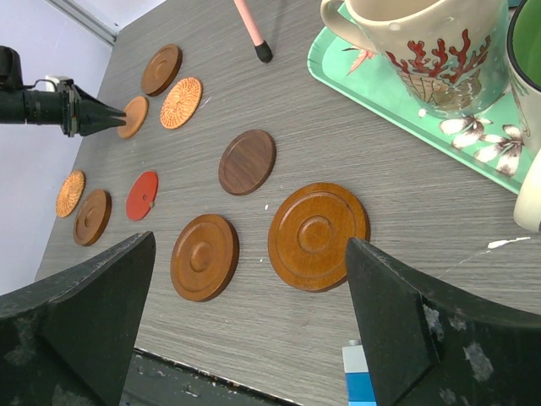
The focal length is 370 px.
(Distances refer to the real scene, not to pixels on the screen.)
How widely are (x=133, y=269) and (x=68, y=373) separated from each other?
4.7 centimetres

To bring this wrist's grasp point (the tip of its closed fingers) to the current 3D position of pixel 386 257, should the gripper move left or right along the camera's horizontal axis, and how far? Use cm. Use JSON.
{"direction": "right", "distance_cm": 4.7}

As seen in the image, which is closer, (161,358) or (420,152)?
(420,152)

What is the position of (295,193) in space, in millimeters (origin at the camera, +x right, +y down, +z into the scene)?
(26, -10, 395)

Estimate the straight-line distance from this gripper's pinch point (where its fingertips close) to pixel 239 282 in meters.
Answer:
0.274

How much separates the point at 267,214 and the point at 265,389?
7.12 inches

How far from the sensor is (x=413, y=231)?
0.318 meters

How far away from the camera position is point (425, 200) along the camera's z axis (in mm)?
321

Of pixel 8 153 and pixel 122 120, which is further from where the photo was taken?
pixel 8 153

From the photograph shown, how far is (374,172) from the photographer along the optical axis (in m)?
0.358

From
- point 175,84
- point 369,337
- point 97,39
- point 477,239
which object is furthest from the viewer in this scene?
point 97,39

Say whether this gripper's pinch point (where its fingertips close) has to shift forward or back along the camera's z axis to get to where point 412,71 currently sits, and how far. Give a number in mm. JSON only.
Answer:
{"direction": "forward", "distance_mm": 119}

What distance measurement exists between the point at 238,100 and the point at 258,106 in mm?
45

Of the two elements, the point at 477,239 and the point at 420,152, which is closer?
the point at 477,239

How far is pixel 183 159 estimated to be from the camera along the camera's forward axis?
21.95 inches

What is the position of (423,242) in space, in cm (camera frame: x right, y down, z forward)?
(12.7, 3.3, 31.0)

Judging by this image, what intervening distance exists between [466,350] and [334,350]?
0.276 m

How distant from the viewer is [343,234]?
347 millimetres

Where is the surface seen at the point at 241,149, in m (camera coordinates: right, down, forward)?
(-0.038, -0.070, 0.476)

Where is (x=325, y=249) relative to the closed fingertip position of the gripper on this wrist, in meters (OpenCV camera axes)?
(0.062, 0.028, 0.204)

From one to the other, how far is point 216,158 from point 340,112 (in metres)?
0.187

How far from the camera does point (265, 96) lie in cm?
49.2

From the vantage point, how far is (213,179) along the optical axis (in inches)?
19.64

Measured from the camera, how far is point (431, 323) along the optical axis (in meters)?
0.080

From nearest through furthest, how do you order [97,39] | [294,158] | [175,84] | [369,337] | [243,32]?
1. [369,337]
2. [294,158]
3. [243,32]
4. [175,84]
5. [97,39]

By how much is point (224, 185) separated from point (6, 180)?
23.53 inches

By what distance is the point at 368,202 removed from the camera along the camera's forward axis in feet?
1.155
